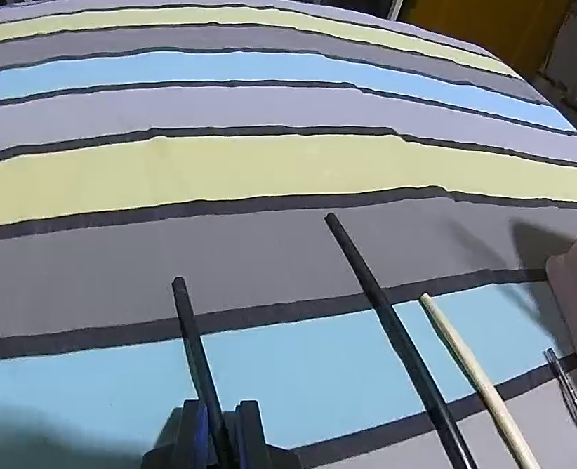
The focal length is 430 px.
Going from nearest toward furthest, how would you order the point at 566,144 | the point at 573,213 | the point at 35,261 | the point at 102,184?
the point at 35,261 → the point at 102,184 → the point at 573,213 → the point at 566,144

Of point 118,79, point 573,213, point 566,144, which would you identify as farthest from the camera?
point 566,144

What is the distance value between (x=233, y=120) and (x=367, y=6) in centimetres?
138.3

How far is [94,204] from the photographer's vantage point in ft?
0.533

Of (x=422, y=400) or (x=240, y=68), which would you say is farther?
(x=240, y=68)

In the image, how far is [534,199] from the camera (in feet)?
0.865

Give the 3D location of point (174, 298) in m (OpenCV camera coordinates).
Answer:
(-0.039, 0.022, 0.144)

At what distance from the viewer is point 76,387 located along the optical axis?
0.114 meters

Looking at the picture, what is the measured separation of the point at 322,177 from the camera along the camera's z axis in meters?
0.207

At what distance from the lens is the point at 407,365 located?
0.149 m

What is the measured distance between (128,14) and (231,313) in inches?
11.31

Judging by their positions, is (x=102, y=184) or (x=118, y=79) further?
(x=118, y=79)

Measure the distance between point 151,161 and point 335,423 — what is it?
0.443 feet

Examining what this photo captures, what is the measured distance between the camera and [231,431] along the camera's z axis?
116 mm

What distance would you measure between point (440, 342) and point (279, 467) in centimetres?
9.7

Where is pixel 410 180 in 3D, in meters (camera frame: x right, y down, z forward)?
(0.066, -0.030, 0.225)

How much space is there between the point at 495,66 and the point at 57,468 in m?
0.572

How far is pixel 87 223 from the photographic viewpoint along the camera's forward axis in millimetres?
155

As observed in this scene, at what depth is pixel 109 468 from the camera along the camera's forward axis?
101mm

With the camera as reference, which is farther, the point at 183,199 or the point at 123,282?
the point at 183,199

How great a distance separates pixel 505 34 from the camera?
1.477 meters

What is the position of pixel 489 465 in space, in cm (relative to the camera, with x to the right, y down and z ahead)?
(7.8, 8.0, 13.0)

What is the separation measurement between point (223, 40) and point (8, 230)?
216 millimetres
